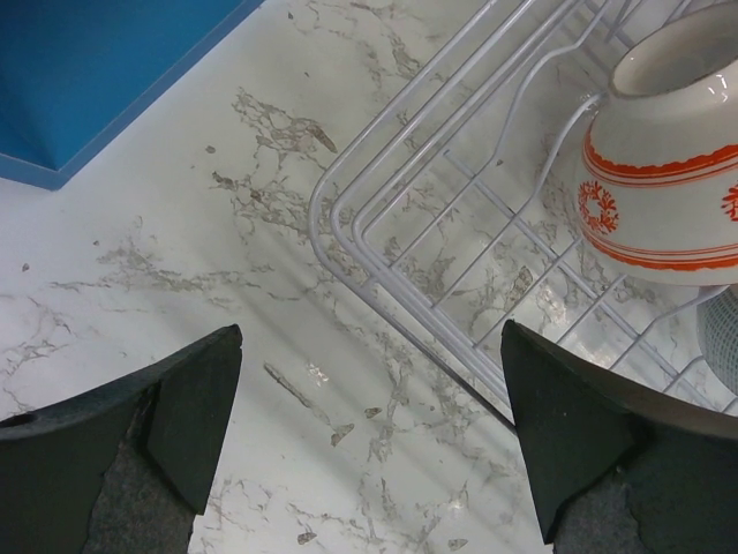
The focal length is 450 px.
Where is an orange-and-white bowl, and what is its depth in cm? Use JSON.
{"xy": [657, 172], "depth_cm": 15.3}
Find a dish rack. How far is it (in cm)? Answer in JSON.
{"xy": [439, 218], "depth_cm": 24.9}
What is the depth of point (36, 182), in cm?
22.3
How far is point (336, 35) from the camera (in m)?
0.25
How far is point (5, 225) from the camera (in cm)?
24.0
